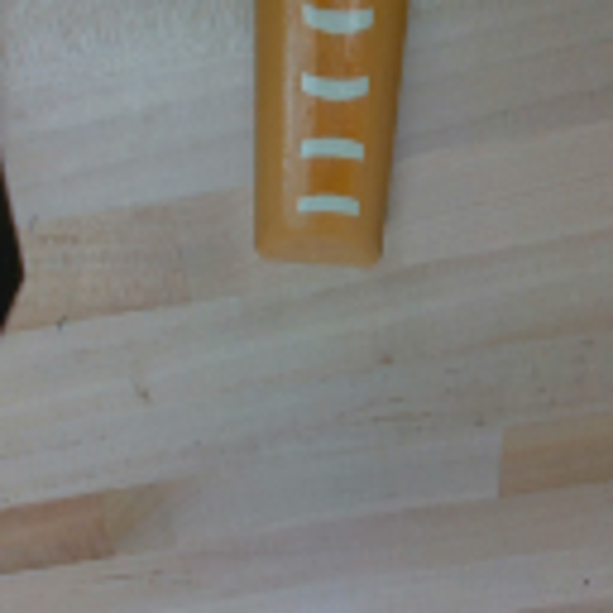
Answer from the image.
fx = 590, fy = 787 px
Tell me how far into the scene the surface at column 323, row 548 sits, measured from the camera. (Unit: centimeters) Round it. Approx. 31 centimeters.
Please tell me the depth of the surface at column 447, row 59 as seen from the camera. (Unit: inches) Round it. Approx. 8 inches.
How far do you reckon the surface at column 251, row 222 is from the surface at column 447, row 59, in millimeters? Approx. 85 millimeters.
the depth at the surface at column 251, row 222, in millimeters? Approx. 232 millimeters.
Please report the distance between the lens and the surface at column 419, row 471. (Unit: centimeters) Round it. Approx. 29 centimeters.
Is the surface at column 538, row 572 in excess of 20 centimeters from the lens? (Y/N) Y.
